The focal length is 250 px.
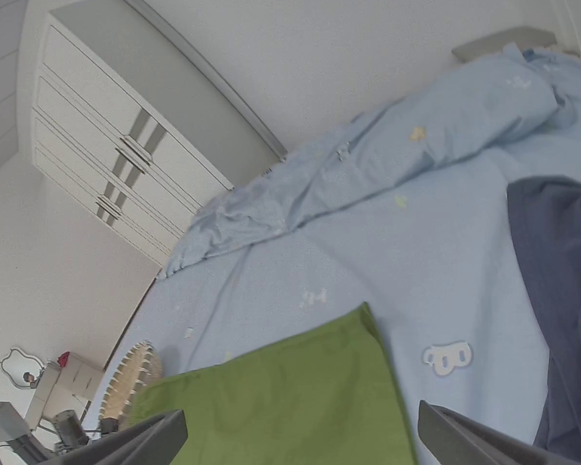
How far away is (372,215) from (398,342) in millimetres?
257

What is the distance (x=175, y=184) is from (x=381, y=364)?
156.9cm

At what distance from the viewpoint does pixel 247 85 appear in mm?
1467

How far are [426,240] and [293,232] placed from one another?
0.329 metres

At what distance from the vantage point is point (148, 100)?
1.134 meters

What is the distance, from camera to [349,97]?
1335mm

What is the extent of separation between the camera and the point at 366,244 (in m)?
0.402

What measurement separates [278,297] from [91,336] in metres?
3.416

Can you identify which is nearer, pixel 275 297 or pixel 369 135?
pixel 275 297

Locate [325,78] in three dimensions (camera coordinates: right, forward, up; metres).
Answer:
(0.184, 1.310, 0.849)

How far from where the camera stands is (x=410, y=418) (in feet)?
0.576

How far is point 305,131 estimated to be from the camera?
62.11 inches

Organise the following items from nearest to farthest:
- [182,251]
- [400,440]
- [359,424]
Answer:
[400,440] → [359,424] → [182,251]

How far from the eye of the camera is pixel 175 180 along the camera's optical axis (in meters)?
1.473

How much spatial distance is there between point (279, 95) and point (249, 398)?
61.71 inches

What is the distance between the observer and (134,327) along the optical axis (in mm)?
1044

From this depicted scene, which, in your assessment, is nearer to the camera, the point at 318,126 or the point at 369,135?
the point at 369,135

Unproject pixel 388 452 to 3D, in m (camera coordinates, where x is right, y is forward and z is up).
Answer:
(0.088, 0.157, -0.188)

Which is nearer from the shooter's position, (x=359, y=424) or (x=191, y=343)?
(x=359, y=424)

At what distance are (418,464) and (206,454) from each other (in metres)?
0.279

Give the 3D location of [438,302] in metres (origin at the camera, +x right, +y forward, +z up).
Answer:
(0.168, 0.249, -0.072)

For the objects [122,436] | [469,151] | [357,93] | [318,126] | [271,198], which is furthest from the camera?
[318,126]

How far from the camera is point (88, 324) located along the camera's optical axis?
2.513 metres
